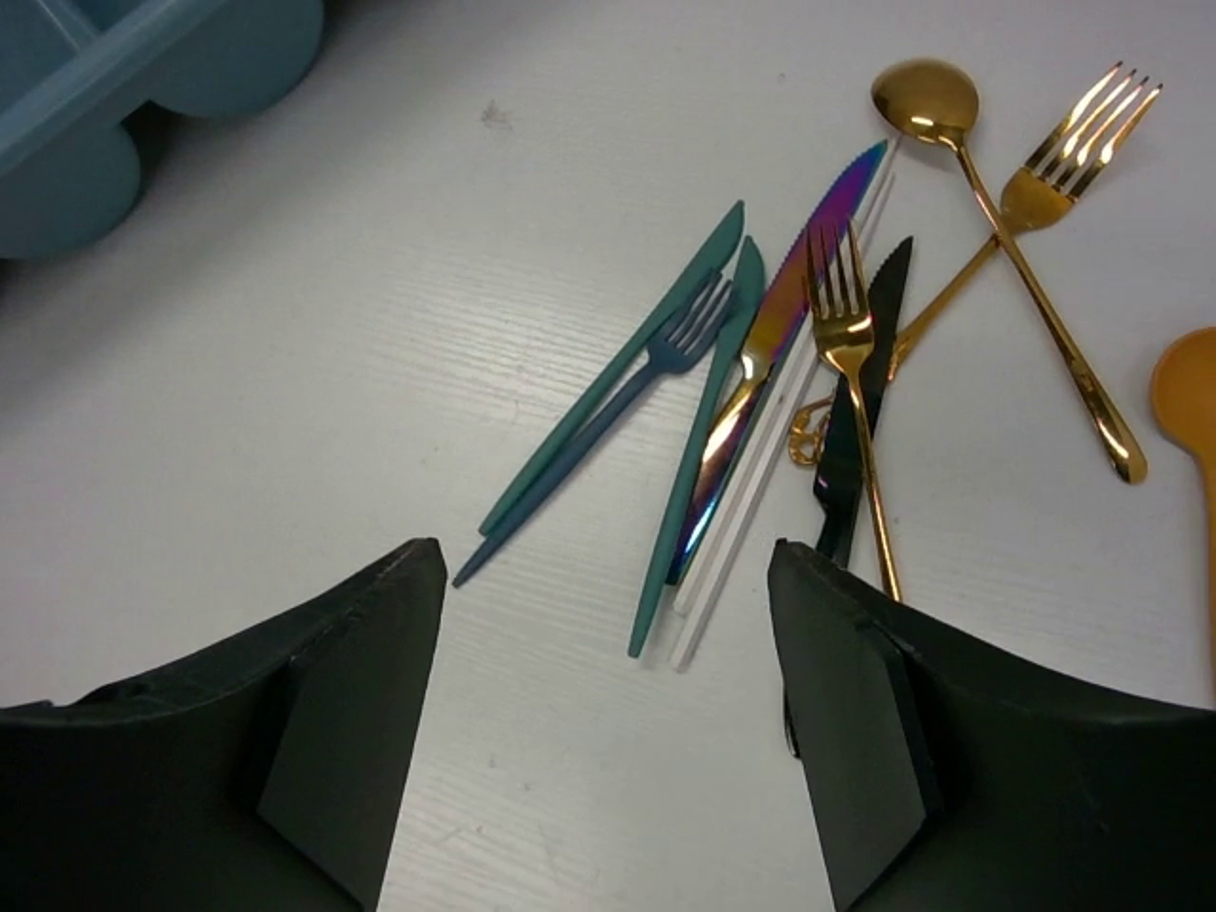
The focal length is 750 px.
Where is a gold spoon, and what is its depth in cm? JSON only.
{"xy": [926, 99], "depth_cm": 32.6}
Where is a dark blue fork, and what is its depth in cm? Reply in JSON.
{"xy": [686, 337], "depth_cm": 32.7}
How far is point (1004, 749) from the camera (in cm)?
5.9
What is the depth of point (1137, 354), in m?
0.290
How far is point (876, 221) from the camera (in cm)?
32.3
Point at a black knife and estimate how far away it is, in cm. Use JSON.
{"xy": [838, 475], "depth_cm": 30.1}
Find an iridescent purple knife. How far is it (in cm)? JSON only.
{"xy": [783, 308], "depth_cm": 32.0}
